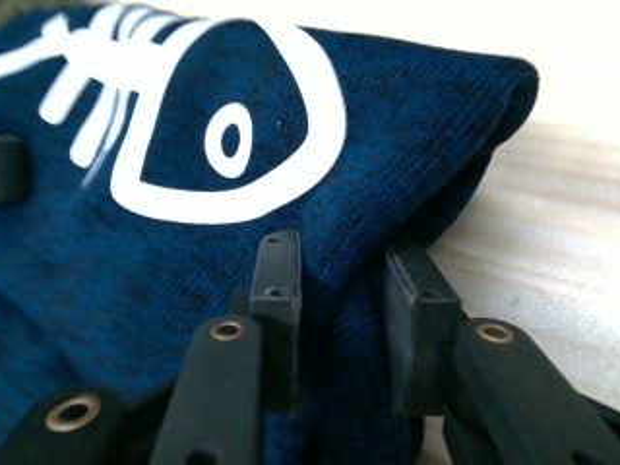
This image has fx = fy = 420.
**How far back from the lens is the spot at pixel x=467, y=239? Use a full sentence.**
The camera depth at the spot at pixel x=467, y=239 is 0.128 m.

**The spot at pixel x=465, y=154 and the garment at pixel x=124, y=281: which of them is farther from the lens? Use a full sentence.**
Of the spot at pixel x=465, y=154 and the garment at pixel x=124, y=281, the one sitting further away is the garment at pixel x=124, y=281.

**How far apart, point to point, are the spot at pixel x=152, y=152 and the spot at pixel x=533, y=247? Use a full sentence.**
Measured point to point, the spot at pixel x=152, y=152 and the spot at pixel x=533, y=247 are 0.109 m apart.

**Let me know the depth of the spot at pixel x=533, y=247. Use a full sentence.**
As far as I can tell, the spot at pixel x=533, y=247 is 0.120 m from the camera.

